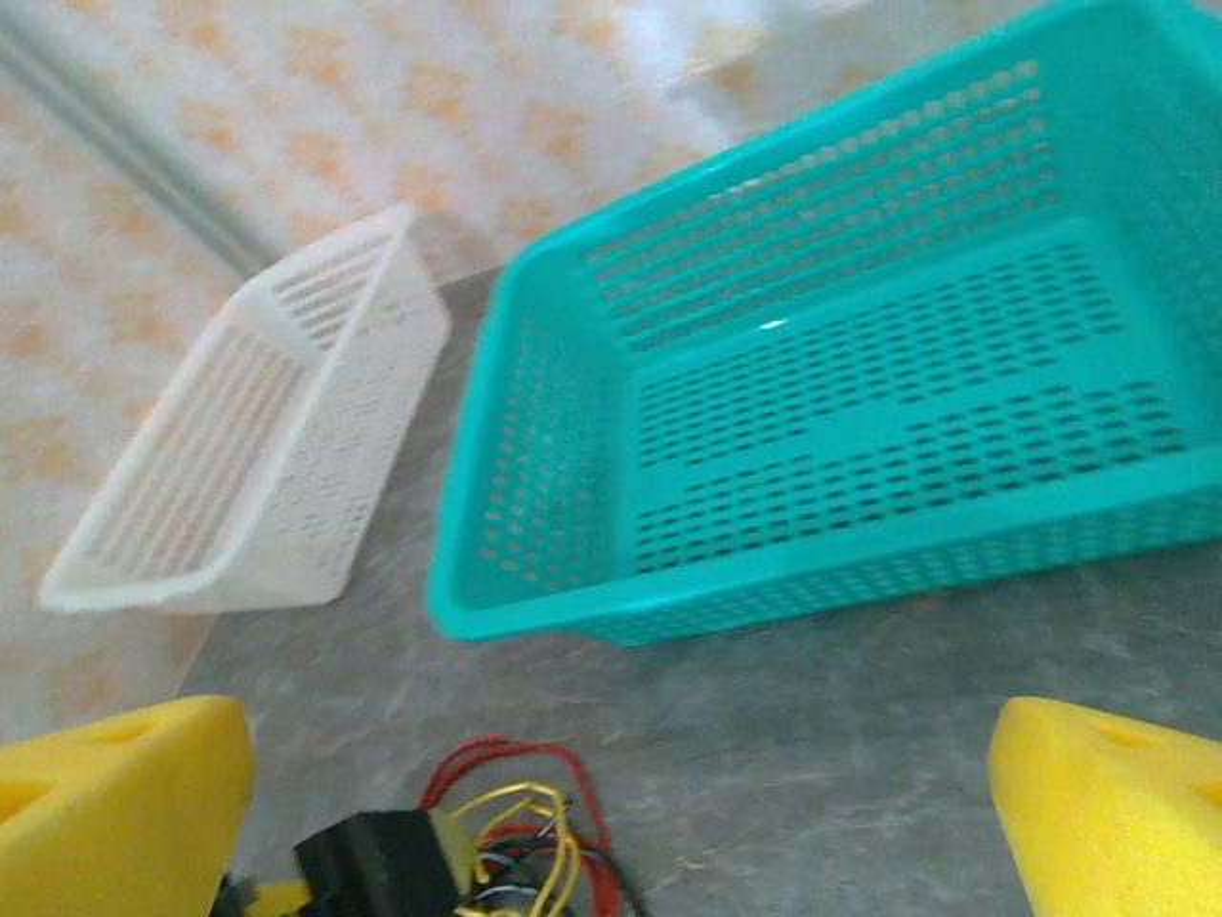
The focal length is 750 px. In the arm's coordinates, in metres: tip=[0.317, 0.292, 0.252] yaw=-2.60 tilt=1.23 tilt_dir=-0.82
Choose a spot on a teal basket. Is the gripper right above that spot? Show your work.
Teal basket: pixel (892, 352)
Spot straight below the gripper: below the picture
Error right in the picture ≈ 0.039 m
Error up in the picture ≈ 0.272 m
Picture right, in the arm's axes = (cos(yaw), sin(yaw)) = (cos(-2.60), sin(-2.60)) = (-0.857, -0.516)
Picture up, in the arm's axes = (-sin(yaw), cos(yaw)) = (0.516, -0.857)
Move = error right · picture right + error up · picture up = 0.039 · (-0.857, -0.516) + 0.272 · (0.516, -0.857) = (0.107, -0.253) m
Goal = tip + move = (0.317, 0.292) + (0.107, -0.253) = (0.424, 0.039) m
Distance to move = √(0.107² + (-0.253)²) = 0.275 m
Lined up (within 0.02 m)? 0.275 ≥ 0.02, so no
